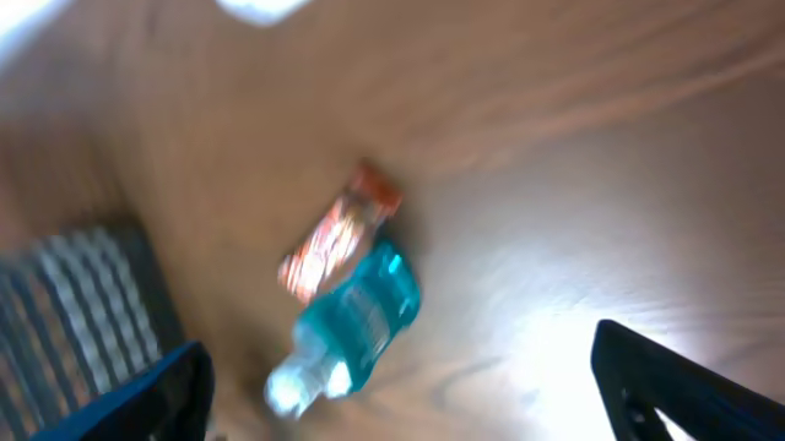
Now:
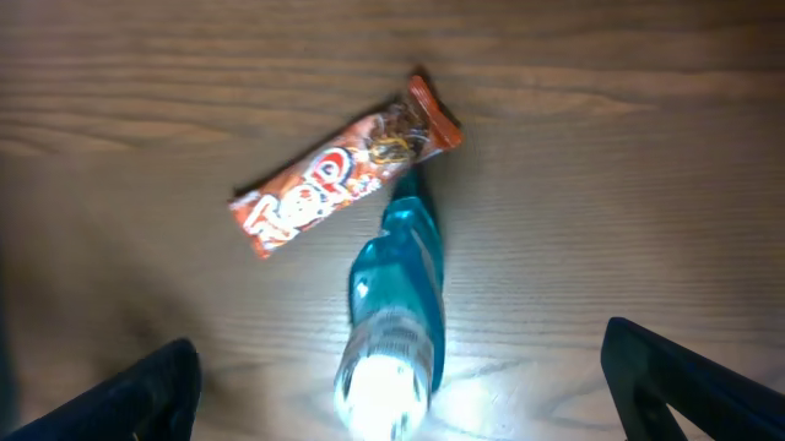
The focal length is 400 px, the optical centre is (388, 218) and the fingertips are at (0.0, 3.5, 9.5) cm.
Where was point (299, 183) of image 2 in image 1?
[308, 250]
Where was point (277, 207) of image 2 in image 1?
[301, 268]
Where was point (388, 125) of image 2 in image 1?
[349, 203]
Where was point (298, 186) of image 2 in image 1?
[308, 253]
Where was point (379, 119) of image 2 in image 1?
[345, 199]
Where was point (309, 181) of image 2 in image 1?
[313, 249]
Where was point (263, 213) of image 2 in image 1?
[294, 273]
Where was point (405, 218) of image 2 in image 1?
[359, 272]
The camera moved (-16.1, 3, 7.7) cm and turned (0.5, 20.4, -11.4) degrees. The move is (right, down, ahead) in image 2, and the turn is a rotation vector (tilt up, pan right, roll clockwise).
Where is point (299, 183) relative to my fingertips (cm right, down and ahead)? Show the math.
In image 1: (308, 250)
Lens distortion: small
With the camera's turn undone = (308, 250) rotated by (-0.5, -20.4, 11.4) degrees = (135, 224)
Shift in x = 135 - 299 = -164 px
Pixels from centre = 135 - 388 = -253 px
Depth = (focal length · move right - pixels from centre · move ahead) / shift = (400 · (-16.1) - (-253) · 7.7) / (-164) = (-6440 - (-1948.1)) / (-164) = -4491.9 / (-164) = 27.4 cm
Right of the camera = (x - centre x) · depth / focal length = (299 - 388) · 27.4 / 400 = -6.1 cm
Down from the camera = (y - centre y) · depth / focal length = (183 - 218) · 27.4 / 400 = -2.4 cm
Offset = (right, down, depth) - fingertips = (-6.1, -2.4, 27.4) - (0.0, 3.5, 9.5) = (-6.1, -5.9, 17.9) cm
Between the fingers? no
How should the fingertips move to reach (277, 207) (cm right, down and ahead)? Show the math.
In image 1: (301, 268)
Lens distortion: small
With the camera's turn undone = (301, 268) rotated by (-0.5, -20.4, 11.4) degrees = (122, 243)
Shift in x = 122 - 277 = -155 px
Pixels from centre = 122 - 388 = -266 px
Depth = (focal length · move right - pixels from centre · move ahead) / shift = (400 · (-16.1) - (-266) · 7.7) / (-155) = (-6440 - (-2048.2)) / (-155) = -4391.8 / (-155) = 28.3 cm
Right of the camera = (x - centre x) · depth / focal length = (277 - 388) · 28.3 / 400 = -7.9 cm
Down from the camera = (y - centre y) · depth / focal length = (207 - 218) · 28.3 / 400 = -0.8 cm
Offset = (right, down, depth) - fingertips = (-7.9, -0.8, 28.3) - (0.0, 3.5, 9.5) = (-7.9, -4.3, 18.8) cm
Between the fingers? no
